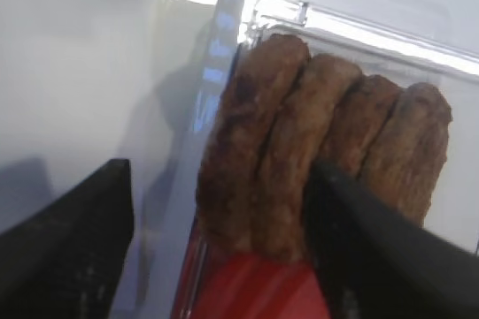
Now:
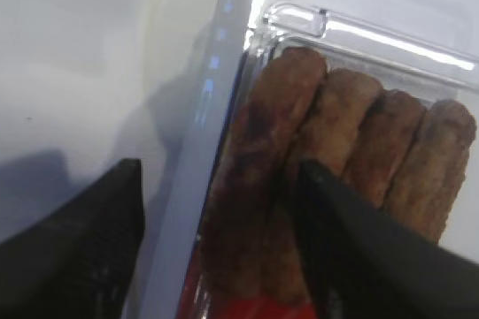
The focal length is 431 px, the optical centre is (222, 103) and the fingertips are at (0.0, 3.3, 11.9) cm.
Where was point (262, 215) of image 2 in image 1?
[252, 174]
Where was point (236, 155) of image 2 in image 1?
[226, 117]
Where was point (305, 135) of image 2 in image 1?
[288, 106]
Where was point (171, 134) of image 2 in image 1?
[177, 118]
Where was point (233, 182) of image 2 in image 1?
[223, 140]
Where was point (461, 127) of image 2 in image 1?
[431, 104]
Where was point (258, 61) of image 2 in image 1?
[250, 49]
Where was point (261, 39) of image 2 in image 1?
[253, 30]
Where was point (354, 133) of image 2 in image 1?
[331, 105]
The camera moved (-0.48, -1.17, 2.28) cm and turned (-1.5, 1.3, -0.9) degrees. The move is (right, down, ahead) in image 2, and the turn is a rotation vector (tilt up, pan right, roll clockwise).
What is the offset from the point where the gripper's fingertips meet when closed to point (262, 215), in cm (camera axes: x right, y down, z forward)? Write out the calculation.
Match in image 1: (252, 174)
Lens distortion: small
Without the rotation = (252, 174) rotated by (1.5, -1.3, 0.9) degrees = (241, 163)
Shift in y = 163 - 215 = -52 px
Pixels from centre = 163 - 103 = 60 px
Depth = (focal length · move down - pixels from centre · move ahead) / shift = (431 · (-1.17) - 60 · 2.28) / (-52) = (-504.27 - 136.8) / (-52) = -641.07 / (-52) = 12.3 cm
Right of the camera = (x - centre x) · depth / focal length = (262 - 222) · 12.3 / 431 = 1.1 cm
Down from the camera = (y - centre y) · depth / focal length = (215 - 103) · 12.3 / 431 = 3.2 cm
From the fingertips = (right, down, depth) - fingertips = (1.1, 3.2, 12.3) - (0.0, 3.3, 11.9) = (1.1, -0.1, 0.4) cm
Would closing now pinch that exact spot? yes
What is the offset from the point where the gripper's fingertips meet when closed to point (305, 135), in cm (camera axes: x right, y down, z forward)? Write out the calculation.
Match in image 1: (288, 106)
Lens distortion: small
Without the rotation = (288, 106) rotated by (1.5, -1.3, 0.9) degrees = (278, 96)
Shift in y = 96 - 135 = -39 px
Pixels from centre = 96 - 103 = -7 px
Depth = (focal length · move down - pixels from centre · move ahead) / shift = (431 · (-1.17) - (-7) · 2.28) / (-39) = (-504.27 - (-15.96)) / (-39) = -488.31 / (-39) = 12.5 cm
Right of the camera = (x - centre x) · depth / focal length = (305 - 222) · 12.5 / 431 = 2.4 cm
Down from the camera = (y - centre y) · depth / focal length = (135 - 103) · 12.5 / 431 = 0.9 cm
From the fingertips = (right, down, depth) - fingertips = (2.4, 0.9, 12.5) - (0.0, 3.3, 11.9) = (2.4, -2.4, 0.6) cm
Would closing now pinch that exact spot? no
